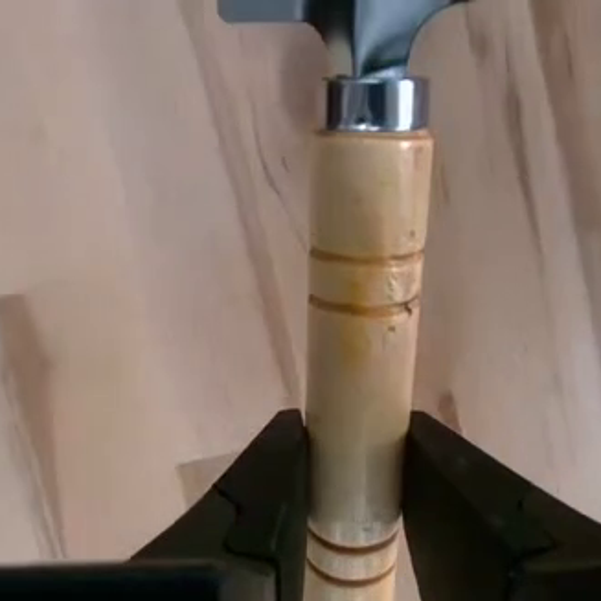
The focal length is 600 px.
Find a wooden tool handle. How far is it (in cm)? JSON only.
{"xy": [372, 168], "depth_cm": 7.9}
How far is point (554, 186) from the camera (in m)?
0.17
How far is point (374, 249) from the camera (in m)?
0.08
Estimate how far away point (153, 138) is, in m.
0.17
